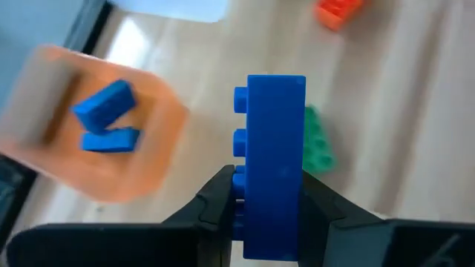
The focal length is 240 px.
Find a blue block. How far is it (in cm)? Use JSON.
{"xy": [98, 111], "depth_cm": 24.8}
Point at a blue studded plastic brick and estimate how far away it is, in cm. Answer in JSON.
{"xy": [274, 106], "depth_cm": 8.2}
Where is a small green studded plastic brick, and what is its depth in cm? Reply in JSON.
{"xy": [319, 163], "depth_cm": 21.4}
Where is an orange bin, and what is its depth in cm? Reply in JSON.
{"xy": [64, 75], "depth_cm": 30.7}
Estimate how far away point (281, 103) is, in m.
0.082
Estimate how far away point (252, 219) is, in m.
0.084
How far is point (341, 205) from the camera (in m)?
0.070
